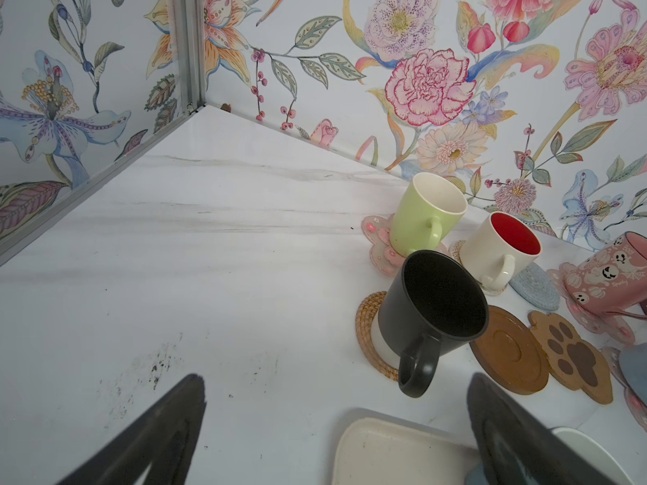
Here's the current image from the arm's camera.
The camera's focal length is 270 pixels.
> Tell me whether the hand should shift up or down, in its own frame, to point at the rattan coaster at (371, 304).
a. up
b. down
b.
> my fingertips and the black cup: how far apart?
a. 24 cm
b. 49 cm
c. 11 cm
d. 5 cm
a.
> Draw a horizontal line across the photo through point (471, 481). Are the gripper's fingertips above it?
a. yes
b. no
a.
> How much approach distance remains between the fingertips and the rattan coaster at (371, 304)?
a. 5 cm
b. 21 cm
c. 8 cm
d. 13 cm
b.
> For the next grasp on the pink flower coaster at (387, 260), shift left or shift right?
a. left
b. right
b.
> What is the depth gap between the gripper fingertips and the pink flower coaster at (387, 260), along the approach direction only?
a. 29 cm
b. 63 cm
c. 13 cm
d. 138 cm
a.
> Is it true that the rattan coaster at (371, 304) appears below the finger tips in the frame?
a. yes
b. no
b.
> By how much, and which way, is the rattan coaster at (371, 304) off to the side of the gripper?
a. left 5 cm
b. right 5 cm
b.
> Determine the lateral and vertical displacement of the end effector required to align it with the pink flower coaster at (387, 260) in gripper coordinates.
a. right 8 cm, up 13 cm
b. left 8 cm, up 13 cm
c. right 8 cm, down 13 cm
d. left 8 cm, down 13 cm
c.
